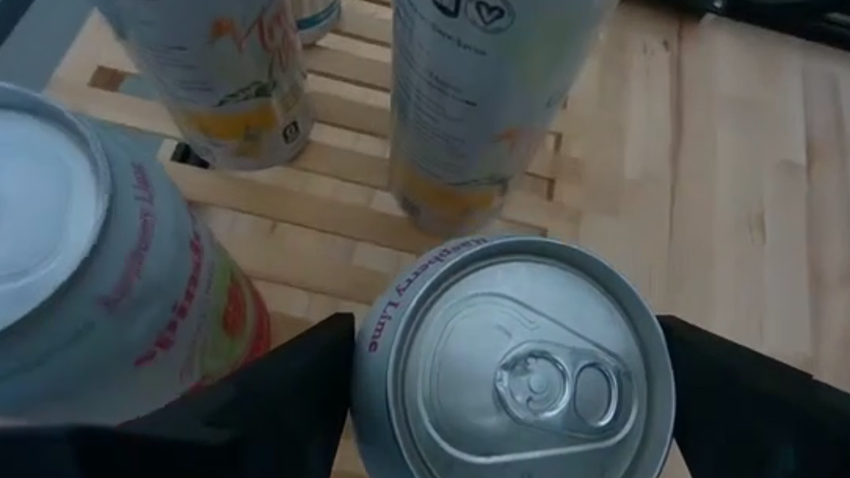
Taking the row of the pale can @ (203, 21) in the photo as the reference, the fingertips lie below it.
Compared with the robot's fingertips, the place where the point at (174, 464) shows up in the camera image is lower.
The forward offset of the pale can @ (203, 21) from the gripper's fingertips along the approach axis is 0.056 m.
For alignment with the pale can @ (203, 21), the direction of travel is left.
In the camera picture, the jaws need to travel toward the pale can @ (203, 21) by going up.
